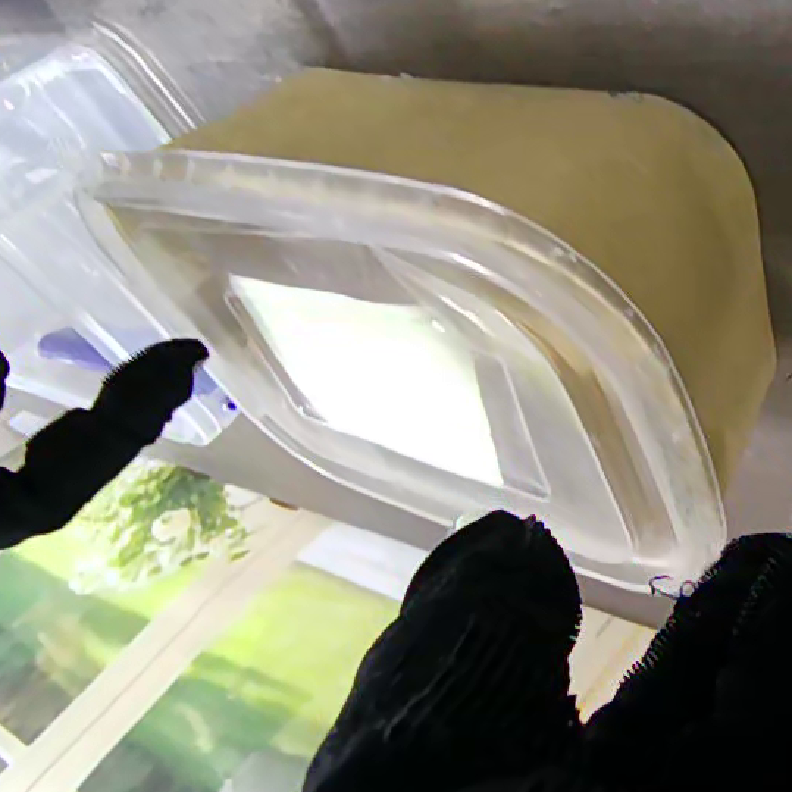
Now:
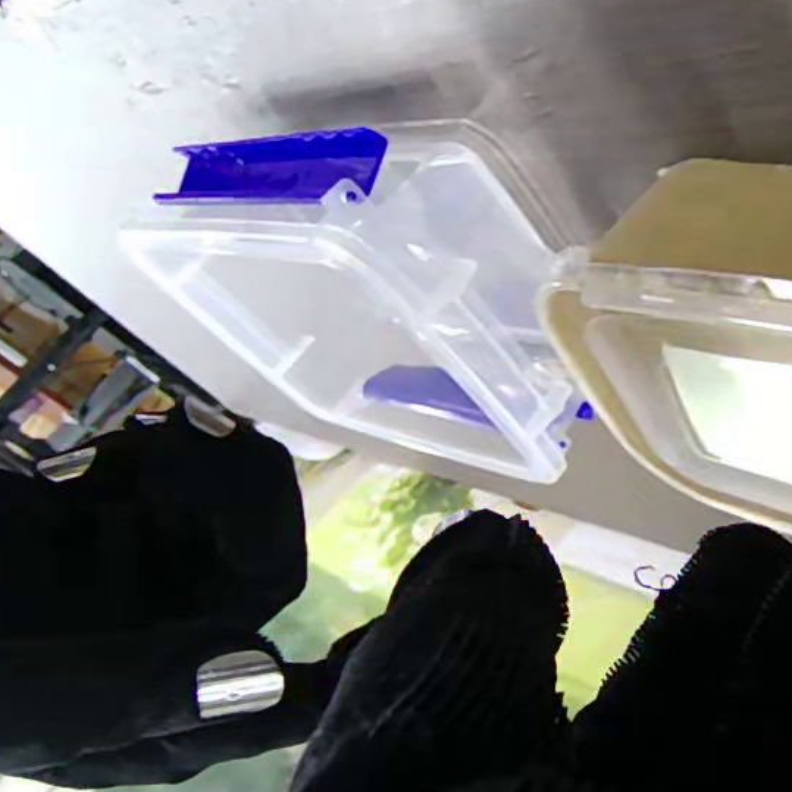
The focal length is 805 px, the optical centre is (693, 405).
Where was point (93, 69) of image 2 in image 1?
out of view
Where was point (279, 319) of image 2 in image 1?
out of view
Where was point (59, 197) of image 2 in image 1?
out of view
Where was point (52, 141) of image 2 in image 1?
out of view
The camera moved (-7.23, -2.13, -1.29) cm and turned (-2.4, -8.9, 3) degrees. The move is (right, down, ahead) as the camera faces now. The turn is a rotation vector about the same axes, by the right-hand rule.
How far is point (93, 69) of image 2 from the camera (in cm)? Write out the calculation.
In image 1: out of view, so can't triangulate
Depth ≈ 39.1 cm
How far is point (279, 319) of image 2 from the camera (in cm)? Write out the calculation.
In image 1: out of view, so can't triangulate
Depth ≈ 41.3 cm
